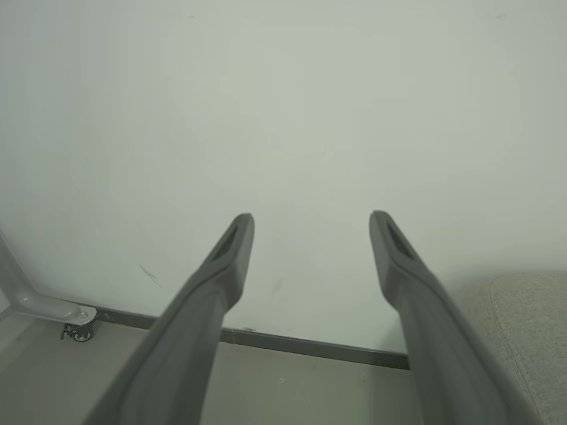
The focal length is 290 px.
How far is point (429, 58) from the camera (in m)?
0.30
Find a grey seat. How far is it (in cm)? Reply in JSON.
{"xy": [546, 316], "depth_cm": 28.6}
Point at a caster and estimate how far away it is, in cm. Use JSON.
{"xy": [79, 332], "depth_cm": 62.4}
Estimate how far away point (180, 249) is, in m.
0.53
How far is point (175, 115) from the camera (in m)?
0.39
